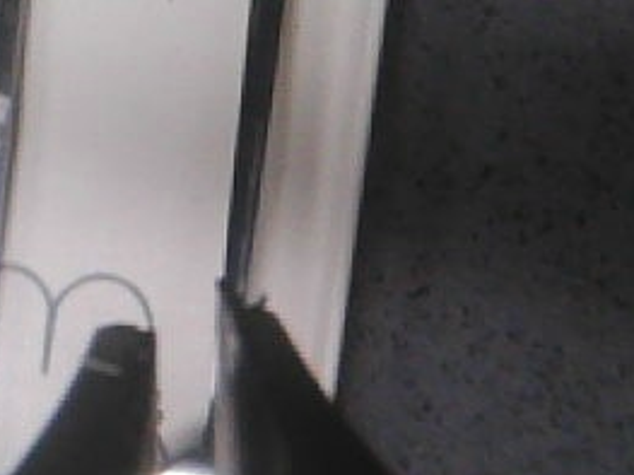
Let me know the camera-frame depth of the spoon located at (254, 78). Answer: 255 mm
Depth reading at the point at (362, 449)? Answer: 92 mm
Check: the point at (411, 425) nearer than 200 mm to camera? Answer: no
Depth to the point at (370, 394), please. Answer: 267 mm
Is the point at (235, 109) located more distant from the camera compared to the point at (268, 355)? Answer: yes
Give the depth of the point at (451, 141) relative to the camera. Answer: 261 mm
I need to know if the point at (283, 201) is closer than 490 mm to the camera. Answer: yes
